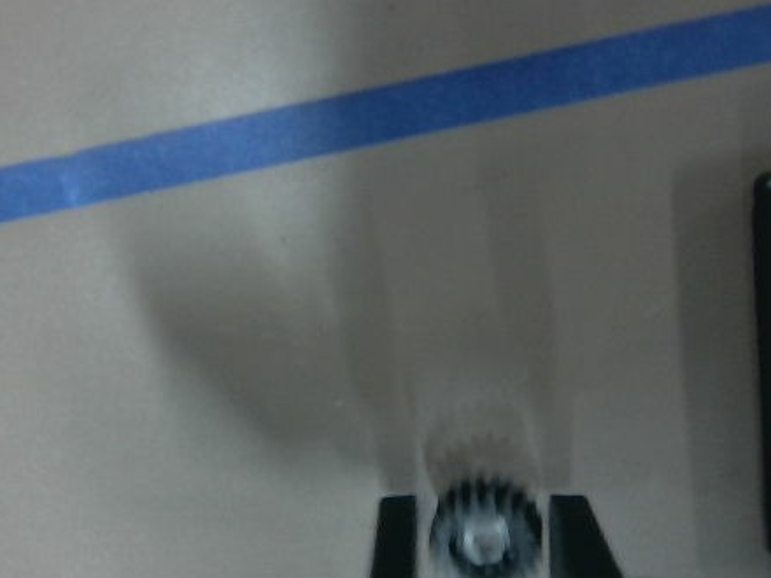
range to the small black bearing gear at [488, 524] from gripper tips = 0.011 m
